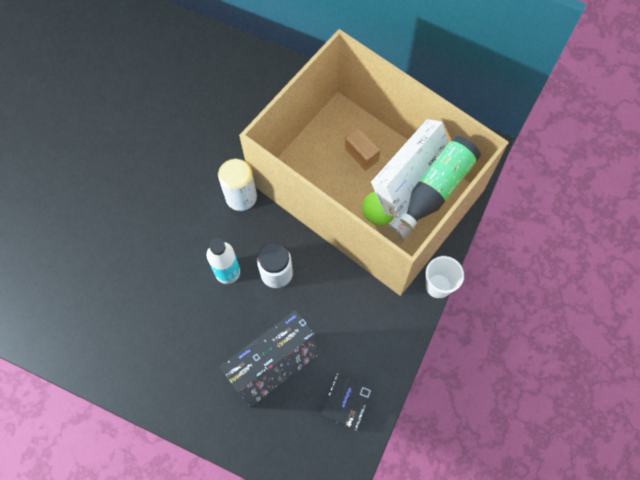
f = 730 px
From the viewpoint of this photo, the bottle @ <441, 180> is 1.3 m away.
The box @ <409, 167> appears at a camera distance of 1.4 m.
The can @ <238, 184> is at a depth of 1.4 m.
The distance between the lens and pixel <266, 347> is 1.2 m.
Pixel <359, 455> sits 1.4 m from the camera.
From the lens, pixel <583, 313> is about 2.2 m away.
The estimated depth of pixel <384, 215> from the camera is 1.4 m.
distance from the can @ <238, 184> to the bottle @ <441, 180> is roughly 0.4 m
